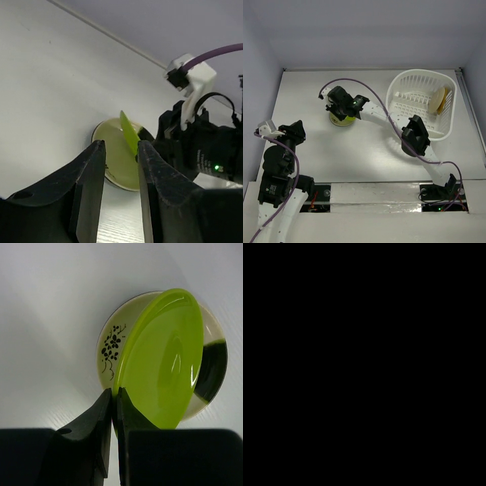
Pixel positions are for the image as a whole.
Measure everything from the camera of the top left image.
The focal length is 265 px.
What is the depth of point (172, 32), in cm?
70.4
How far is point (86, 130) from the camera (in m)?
0.492
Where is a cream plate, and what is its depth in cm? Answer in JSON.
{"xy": [115, 163], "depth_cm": 46.5}
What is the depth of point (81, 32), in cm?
64.1
